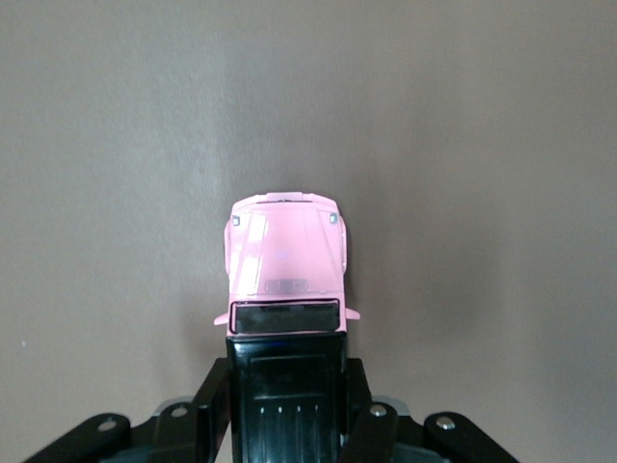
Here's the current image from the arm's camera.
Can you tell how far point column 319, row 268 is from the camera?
Roughly 0.144 meters.
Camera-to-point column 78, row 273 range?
Roughly 0.172 meters.
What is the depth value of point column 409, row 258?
Roughly 0.181 meters.
